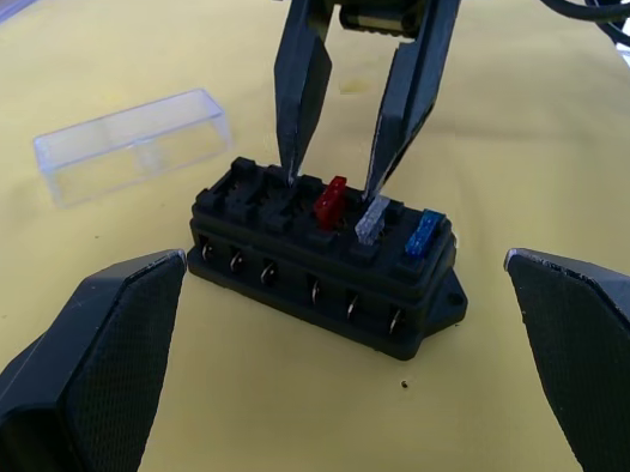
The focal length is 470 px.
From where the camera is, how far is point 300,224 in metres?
0.160

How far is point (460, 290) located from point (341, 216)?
1.88 inches

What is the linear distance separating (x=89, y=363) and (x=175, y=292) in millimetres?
32

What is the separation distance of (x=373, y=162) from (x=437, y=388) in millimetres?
75

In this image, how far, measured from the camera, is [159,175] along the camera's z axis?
0.225 m

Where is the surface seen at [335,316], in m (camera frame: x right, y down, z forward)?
(0.007, 0.026, 0.155)

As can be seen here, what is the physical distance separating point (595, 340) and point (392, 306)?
74 mm

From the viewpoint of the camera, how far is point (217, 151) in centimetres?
23.6

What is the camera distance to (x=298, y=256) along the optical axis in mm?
154

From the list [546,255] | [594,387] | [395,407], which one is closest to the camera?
[594,387]

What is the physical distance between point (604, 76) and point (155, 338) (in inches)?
11.96

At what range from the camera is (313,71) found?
17.3cm

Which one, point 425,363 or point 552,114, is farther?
point 552,114

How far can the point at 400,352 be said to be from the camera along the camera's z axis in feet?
0.486

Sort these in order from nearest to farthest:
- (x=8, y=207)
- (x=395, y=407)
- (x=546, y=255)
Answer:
(x=546, y=255), (x=395, y=407), (x=8, y=207)

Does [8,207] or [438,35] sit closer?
[438,35]

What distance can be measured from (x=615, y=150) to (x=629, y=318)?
19.2 centimetres

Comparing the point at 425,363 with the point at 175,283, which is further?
the point at 425,363

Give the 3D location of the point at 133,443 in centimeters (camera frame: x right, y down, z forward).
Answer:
(-2.8, 3.2, 7.3)

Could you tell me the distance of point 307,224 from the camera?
160 millimetres

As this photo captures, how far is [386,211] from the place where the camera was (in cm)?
15.8

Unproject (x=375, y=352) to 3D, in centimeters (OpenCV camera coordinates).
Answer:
(1.9, 3.7, 15.4)

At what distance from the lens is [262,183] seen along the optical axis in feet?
0.561
